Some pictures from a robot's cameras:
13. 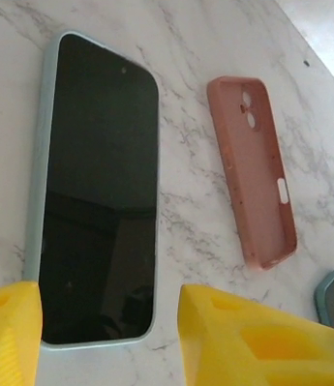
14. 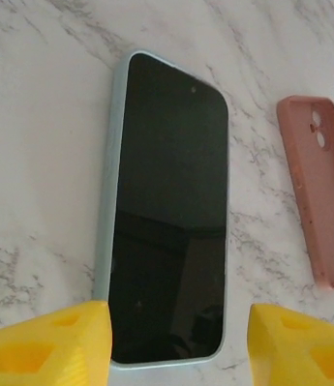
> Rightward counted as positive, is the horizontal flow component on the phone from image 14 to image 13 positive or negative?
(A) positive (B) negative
B
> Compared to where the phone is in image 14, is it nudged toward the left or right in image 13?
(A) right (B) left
B
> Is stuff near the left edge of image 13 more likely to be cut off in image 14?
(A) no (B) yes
A
